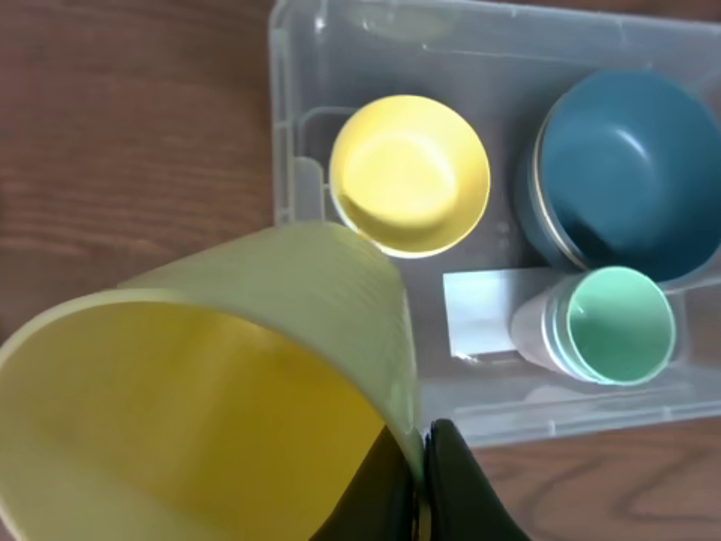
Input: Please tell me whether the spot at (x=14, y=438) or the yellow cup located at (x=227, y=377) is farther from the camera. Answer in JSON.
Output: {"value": "yellow cup located at (x=227, y=377)"}
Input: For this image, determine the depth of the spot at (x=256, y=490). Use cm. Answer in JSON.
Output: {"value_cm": 13.0}
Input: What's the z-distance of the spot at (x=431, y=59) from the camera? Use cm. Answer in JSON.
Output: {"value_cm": 36.0}
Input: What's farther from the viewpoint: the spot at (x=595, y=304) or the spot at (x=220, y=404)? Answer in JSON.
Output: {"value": "spot at (x=595, y=304)"}
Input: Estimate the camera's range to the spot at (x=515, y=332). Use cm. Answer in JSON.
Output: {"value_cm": 39.6}
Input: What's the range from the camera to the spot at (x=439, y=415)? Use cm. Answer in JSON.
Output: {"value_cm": 40.3}
